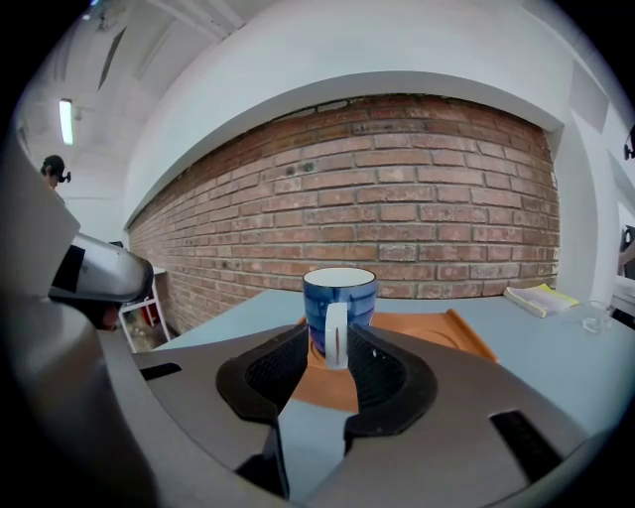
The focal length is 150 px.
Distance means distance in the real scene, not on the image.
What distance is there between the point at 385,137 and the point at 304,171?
28.6 centimetres

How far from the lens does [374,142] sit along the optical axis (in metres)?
0.390

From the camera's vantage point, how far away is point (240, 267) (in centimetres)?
60.8

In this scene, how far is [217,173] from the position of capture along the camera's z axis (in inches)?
23.83

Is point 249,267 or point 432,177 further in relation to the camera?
point 249,267

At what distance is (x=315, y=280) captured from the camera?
5.93 inches

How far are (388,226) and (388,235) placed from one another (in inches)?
1.03

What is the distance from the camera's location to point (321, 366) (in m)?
0.129

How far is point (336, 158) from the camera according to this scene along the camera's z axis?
433 mm

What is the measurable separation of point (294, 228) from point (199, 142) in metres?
0.618

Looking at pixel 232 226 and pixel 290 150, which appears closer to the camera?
pixel 290 150

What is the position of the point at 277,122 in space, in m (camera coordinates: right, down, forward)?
(-0.181, -0.528, 0.478)

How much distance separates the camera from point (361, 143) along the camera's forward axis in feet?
1.322

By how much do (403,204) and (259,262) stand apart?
1.788 feet

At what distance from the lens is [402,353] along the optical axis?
66 millimetres

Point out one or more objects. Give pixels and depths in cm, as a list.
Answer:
- blue mug [339, 297]: 12.1 cm
- brick wall [397, 197]: 39.5 cm

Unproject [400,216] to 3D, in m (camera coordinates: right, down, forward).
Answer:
(0.226, -0.106, 0.399)

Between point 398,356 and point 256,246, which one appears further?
point 256,246
